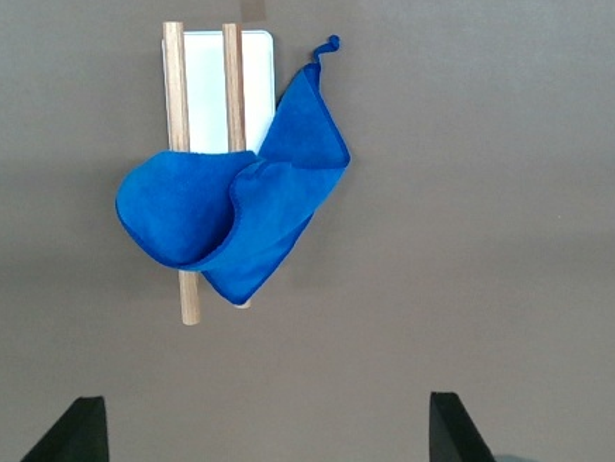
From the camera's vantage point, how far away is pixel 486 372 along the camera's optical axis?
622mm

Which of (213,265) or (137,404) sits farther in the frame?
(137,404)

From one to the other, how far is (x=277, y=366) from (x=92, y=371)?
0.20m

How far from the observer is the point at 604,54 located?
20.97 inches

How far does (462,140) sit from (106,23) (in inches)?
14.46

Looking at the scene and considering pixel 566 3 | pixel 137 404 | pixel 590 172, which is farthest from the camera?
pixel 137 404

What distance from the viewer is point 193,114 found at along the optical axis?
514 millimetres

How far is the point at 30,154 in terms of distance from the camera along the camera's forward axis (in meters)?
0.54

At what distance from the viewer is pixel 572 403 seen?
0.64 m

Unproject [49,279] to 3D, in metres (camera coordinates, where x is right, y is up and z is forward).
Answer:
(-0.269, -0.050, 0.571)

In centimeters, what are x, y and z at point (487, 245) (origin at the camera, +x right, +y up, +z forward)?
(19.1, -1.5, 58.2)

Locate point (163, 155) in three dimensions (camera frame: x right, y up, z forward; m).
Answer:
(-0.110, 0.058, 0.414)

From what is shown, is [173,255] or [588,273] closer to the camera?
[173,255]

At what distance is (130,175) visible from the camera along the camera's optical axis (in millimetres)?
426

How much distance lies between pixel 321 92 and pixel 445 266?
0.23 m

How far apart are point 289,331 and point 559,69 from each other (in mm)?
388

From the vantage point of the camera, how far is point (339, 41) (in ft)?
1.70

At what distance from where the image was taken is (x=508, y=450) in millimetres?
651

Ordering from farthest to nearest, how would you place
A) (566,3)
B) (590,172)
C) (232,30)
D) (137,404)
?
(137,404) → (590,172) → (566,3) → (232,30)

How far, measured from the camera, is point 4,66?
1.679 feet

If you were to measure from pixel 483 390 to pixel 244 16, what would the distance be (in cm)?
48.0

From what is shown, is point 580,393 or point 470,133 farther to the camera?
point 580,393

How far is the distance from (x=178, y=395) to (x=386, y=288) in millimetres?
259
